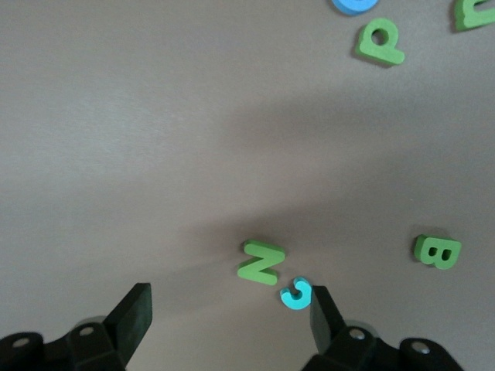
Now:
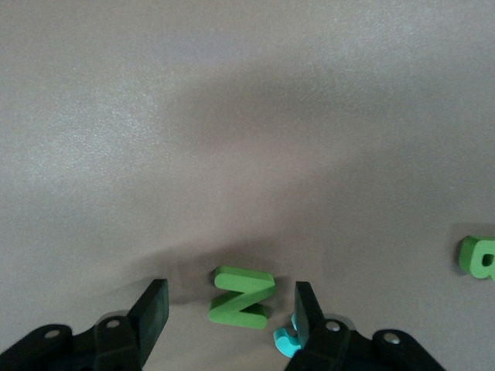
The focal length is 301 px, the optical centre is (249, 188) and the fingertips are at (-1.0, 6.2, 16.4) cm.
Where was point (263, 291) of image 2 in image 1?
[276, 258]
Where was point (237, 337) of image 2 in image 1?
[255, 290]
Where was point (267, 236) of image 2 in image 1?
[282, 220]
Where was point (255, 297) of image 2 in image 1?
[270, 262]
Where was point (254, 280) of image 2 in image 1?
[270, 250]
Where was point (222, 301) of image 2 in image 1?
[248, 263]
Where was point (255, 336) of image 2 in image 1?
[267, 290]
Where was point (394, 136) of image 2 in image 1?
[381, 154]
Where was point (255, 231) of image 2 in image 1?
[274, 216]
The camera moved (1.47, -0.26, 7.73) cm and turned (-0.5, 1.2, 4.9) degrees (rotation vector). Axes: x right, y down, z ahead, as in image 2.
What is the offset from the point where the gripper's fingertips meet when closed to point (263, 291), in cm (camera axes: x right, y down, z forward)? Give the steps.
Match in image 1: (276, 258)
Lens distortion: small
Without the rotation = (276, 258) rotated by (0.5, -1.2, -4.9) degrees = (275, 253)
Disparity in y = 253 - 291 = -38 px
Pixels from centre = 253 - 188 = 65 px
Depth = (focal length * move down - pixels from centre * move ahead) / disparity = (301 * (-0.26) - 65 * 7.73) / (-38) = (-78.26 - 502.45) / (-38) = -580.71 / (-38) = 15.3 cm
Right of the camera = (x - centre x) * depth / focal length = (263 - 249) * 15.3 / 301 = 0.7 cm
Down from the camera = (y - centre y) * depth / focal length = (291 - 188) * 15.3 / 301 = 5.2 cm
From the fingertips = (right, down, depth) - fingertips = (0.7, 5.2, 15.3) - (-1.0, 6.2, 16.4) = (1.7, -1.0, -1.1) cm
Would the fingertips close on that exact spot? maybe
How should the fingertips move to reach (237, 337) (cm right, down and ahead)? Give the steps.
Match in image 1: (255, 290)
Lens distortion: small
Without the rotation = (255, 290) rotated by (0.5, -1.2, -4.9) degrees = (257, 286)
Disparity in y = 286 - 337 = -51 px
Pixels from centre = 286 - 188 = 98 px
Depth = (focal length * move down - pixels from centre * move ahead) / disparity = (301 * (-0.26) - 98 * 7.73) / (-51) = (-78.26 - 757.54) / (-51) = -835.8 / (-51) = 16.4 cm
Right of the camera = (x - centre x) * depth / focal length = (237 - 249) * 16.4 / 301 = -0.7 cm
Down from the camera = (y - centre y) * depth / focal length = (337 - 188) * 16.4 / 301 = 8.1 cm
From the fingertips = (right, down, depth) - fingertips = (-0.7, 8.1, 16.4) - (-1.0, 6.2, 16.4) = (0.3, 1.9, 0.0) cm
Would the fingertips close on that exact spot? no
